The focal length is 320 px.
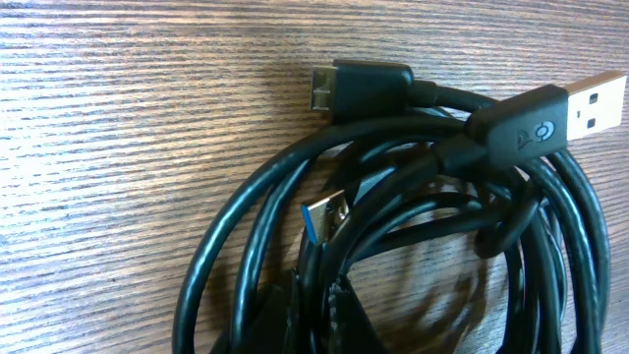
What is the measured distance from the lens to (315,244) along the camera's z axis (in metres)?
0.086

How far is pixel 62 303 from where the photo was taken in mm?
82

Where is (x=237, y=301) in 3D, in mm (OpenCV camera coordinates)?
(-21, 33, 86)

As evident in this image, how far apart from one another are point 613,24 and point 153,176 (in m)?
0.201

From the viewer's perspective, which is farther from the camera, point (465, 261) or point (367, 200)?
point (465, 261)

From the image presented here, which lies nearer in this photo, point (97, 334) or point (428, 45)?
point (97, 334)

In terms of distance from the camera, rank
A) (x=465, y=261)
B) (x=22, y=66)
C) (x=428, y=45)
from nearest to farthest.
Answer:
(x=22, y=66) → (x=428, y=45) → (x=465, y=261)

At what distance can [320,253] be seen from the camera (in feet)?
0.284

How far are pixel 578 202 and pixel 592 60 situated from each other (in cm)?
8.7

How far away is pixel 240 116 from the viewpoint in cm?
9.1

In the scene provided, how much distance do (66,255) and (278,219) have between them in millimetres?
56

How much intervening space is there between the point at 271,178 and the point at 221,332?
0.171 ft

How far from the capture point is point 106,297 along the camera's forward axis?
85mm

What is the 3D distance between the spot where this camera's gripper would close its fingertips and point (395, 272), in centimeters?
3.9

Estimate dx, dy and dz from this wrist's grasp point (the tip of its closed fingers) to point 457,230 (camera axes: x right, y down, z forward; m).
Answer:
(0.045, -0.017, 0.003)

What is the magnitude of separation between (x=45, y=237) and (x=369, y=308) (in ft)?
0.331

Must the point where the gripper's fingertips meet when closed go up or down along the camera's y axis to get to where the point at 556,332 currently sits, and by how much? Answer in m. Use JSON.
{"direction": "down", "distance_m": 0.021}

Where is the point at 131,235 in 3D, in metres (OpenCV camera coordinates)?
(-0.050, 0.016, 0.085)

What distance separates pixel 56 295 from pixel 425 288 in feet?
0.392

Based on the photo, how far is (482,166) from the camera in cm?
7.9

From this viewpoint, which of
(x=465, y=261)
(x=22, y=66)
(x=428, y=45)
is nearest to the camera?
(x=22, y=66)

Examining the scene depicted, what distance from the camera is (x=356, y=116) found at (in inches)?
3.47

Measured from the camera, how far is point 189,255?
0.092 meters

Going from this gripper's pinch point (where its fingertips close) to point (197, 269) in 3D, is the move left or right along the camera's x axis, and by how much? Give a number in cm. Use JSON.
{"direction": "left", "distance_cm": 2.9}

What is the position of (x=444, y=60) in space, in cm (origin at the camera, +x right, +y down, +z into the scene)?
(4.6, -4.2, 11.4)

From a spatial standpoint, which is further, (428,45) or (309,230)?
(428,45)

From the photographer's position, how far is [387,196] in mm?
81
